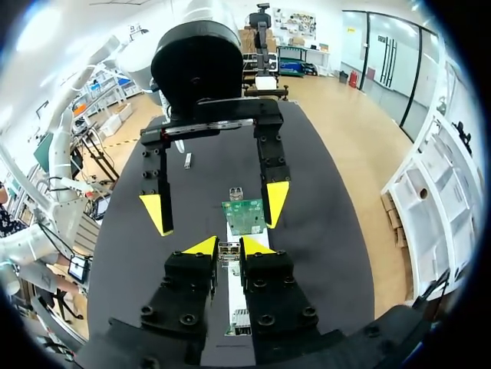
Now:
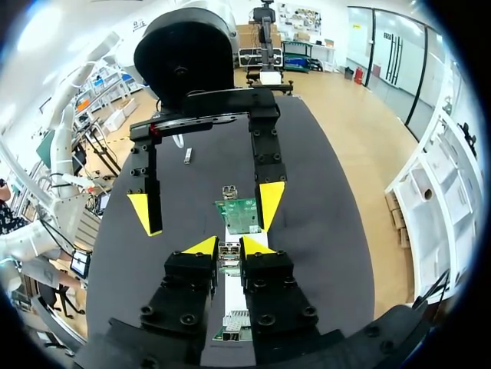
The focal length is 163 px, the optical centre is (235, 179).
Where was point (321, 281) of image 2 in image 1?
[321, 279]
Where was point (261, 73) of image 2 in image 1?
[256, 78]
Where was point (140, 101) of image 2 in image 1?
[136, 106]
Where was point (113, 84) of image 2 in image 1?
[110, 88]
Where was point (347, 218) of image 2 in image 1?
[345, 218]
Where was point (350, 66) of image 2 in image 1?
[345, 70]
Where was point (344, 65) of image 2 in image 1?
[338, 69]
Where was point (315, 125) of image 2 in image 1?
[312, 130]
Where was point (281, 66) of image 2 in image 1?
[277, 71]
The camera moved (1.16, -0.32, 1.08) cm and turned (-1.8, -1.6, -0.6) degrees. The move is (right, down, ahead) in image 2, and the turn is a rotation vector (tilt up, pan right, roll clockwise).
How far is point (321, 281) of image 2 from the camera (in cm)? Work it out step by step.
Match in image 1: (321, 279)
Lens distortion: too large to triangulate
Depth by eye ~ 21.9 cm
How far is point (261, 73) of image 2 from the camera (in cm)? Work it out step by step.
Match in image 1: (256, 78)
Lens distortion: too large to triangulate
Depth by eye ~ 198.1 cm
